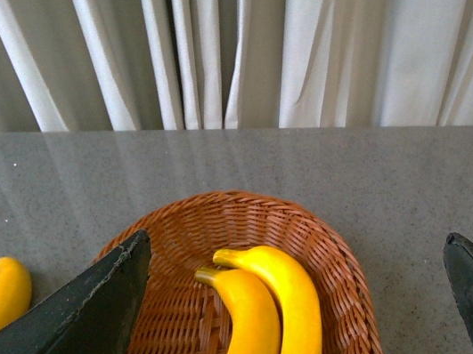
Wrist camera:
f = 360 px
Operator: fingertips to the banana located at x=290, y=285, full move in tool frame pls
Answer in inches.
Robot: It's 0.4 in right, 6.8 in down and 5.3 in forward in the gripper's frame.
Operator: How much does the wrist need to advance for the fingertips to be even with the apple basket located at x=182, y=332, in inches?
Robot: 4.6 in ahead.
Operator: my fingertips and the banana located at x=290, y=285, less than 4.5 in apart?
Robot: no
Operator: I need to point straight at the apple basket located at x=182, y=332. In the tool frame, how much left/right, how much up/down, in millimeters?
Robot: You'd move 83 mm left and 213 mm down.
